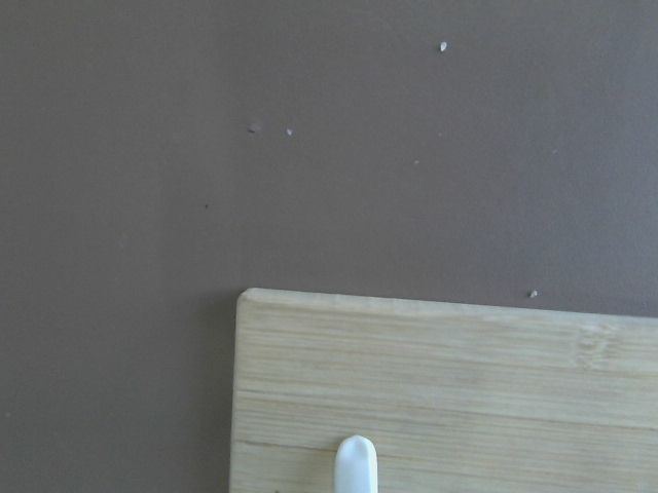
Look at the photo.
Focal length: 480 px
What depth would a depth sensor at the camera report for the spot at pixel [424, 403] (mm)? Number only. 195
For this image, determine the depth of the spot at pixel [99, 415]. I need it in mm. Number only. 227
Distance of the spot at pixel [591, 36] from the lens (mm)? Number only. 192
